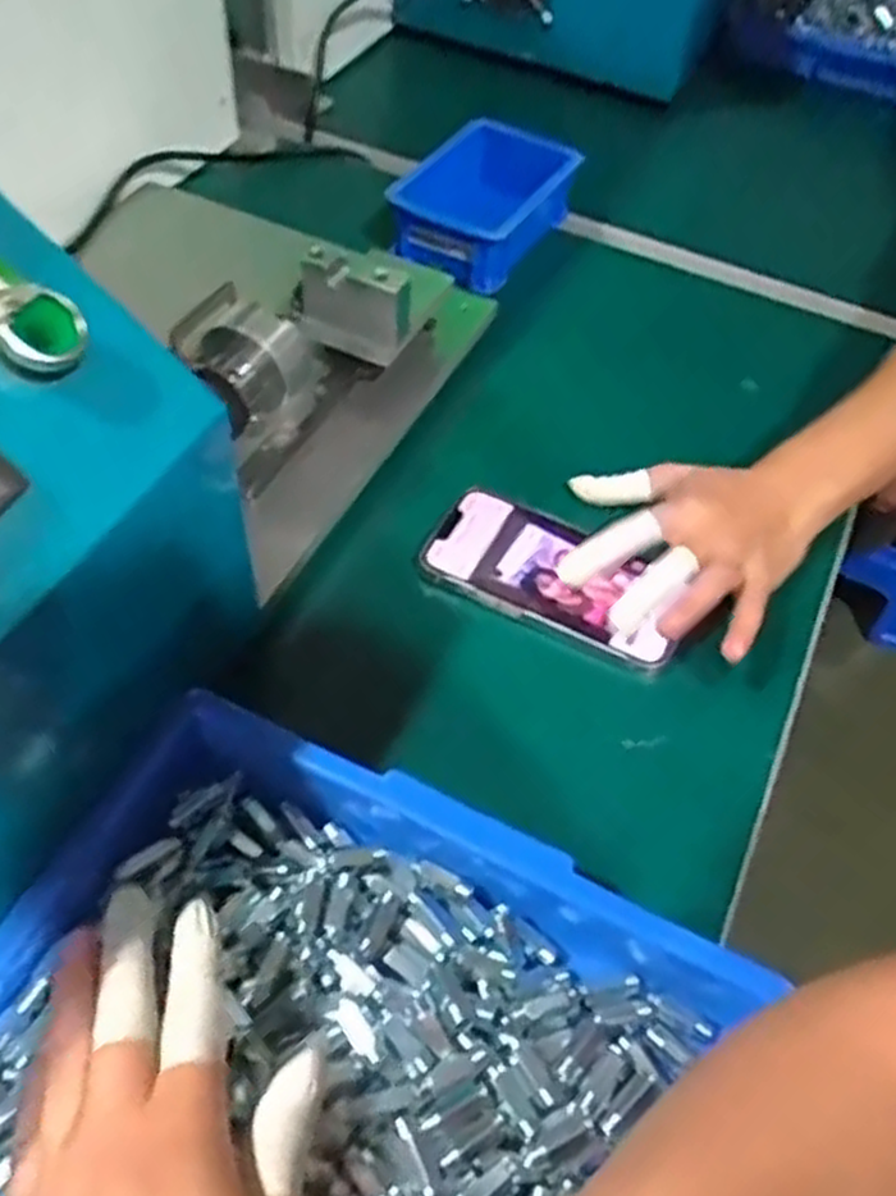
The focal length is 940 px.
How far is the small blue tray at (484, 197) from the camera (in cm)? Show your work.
Edge pixels: (537, 135), (460, 286)
True span ≈ 12.9 cm
Apparent span = √((537 − 460)² + (286 − 135)²) = 169 px
Distance = focal length × true span ÷ apparent span = 940 × 12.9 ÷ 169 = 71.8 cm
